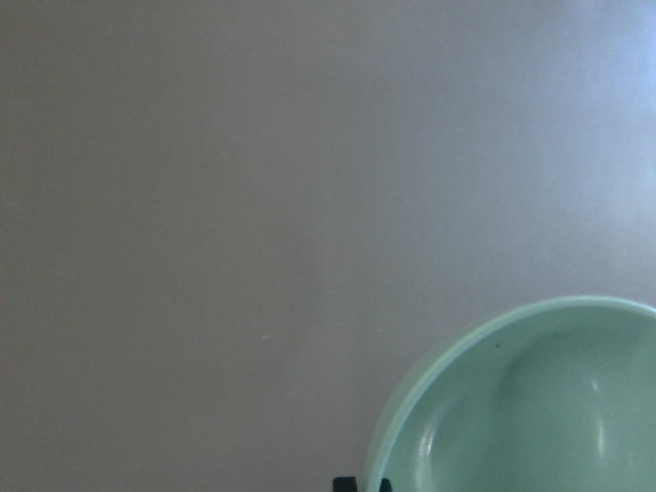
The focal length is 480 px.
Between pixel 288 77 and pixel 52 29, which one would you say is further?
pixel 288 77

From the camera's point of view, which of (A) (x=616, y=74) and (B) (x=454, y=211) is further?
(A) (x=616, y=74)

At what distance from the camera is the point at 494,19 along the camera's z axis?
300 mm

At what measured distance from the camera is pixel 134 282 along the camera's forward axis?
0.719ft

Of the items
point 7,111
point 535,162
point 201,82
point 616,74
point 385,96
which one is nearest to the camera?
point 7,111

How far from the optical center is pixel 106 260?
0.703 ft

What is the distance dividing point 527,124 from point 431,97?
75mm

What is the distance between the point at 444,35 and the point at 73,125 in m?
0.210

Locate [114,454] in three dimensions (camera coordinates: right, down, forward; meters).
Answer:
(-0.097, 0.093, 0.214)

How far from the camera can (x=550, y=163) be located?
0.319m

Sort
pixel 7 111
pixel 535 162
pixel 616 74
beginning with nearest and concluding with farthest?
pixel 7 111 < pixel 535 162 < pixel 616 74

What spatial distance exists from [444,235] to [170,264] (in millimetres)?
157

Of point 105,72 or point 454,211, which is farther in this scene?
point 454,211

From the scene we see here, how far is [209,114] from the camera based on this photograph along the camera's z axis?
0.762 ft

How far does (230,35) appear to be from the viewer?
236mm

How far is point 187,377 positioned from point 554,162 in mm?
266

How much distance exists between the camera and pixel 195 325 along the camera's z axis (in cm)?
22.9

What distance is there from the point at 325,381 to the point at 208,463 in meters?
0.069

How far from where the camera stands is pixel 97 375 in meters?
0.213

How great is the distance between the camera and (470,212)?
0.294 meters

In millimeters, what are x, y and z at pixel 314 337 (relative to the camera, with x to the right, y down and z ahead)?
(-8, 47, 252)

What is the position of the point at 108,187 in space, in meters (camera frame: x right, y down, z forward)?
(-0.099, -0.028, 0.215)

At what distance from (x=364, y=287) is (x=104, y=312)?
5.16 inches
